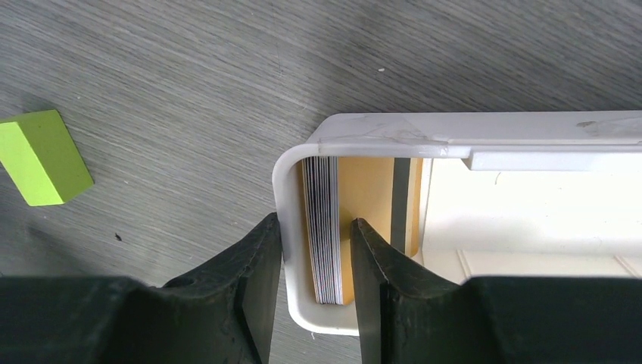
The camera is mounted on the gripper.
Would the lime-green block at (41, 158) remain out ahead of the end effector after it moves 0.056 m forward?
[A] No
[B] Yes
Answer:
[A]
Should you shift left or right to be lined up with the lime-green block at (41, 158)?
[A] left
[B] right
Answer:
[A]
